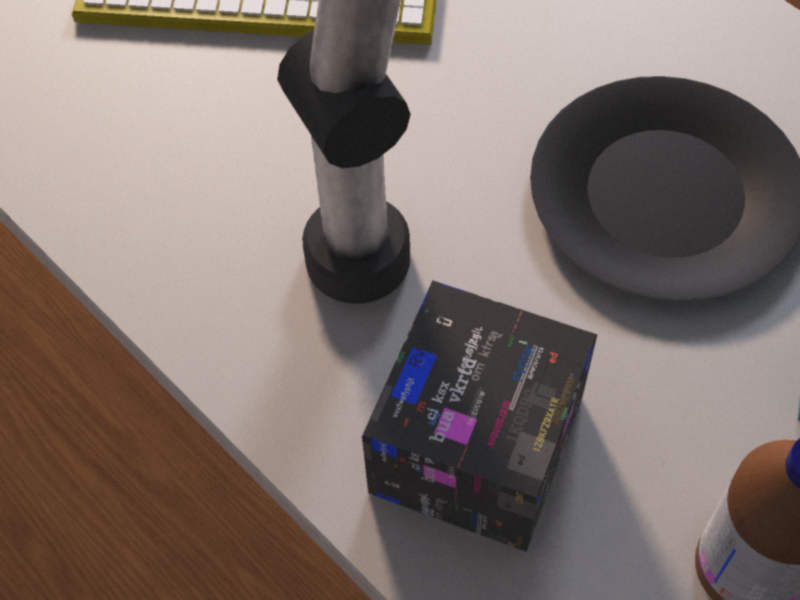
The box seen at column 477, row 414 sits 29.8 inches from the camera.
Of the two, the surface at column 405, row 35 and the surface at column 574, row 424, the farther is the surface at column 405, row 35.
Along the camera's viewing axis, the plate seen at column 668, row 188 is 37.3 inches out.
From the lens, the surface at column 394, row 186 is about 37.8 inches away.
From where the picture was taken, the surface at column 199, row 6 is about 40.8 inches away.
Depth-wise, the surface at column 517, row 90 exceeds the surface at column 535, row 330 by 8.6 inches.
The camera is separated from the surface at column 431, row 485 by 30.5 inches.
